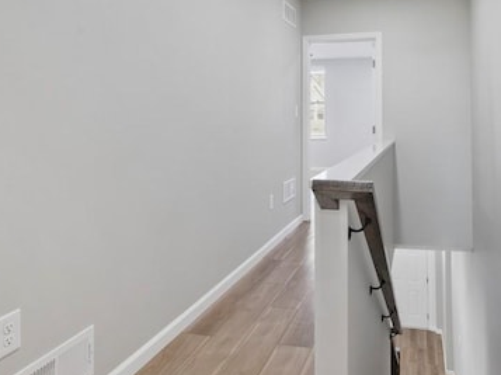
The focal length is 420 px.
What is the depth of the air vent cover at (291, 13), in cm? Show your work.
Opposite edges: (284, 0), (295, 27)
Actual span ≈ 31.8 cm
Apparent span = √((295 - 284)² + (27 - 0)²) = 29 px
Distance = focal length · actual span / apparent span = 420 · 31.8 / 29 = 460.6 cm
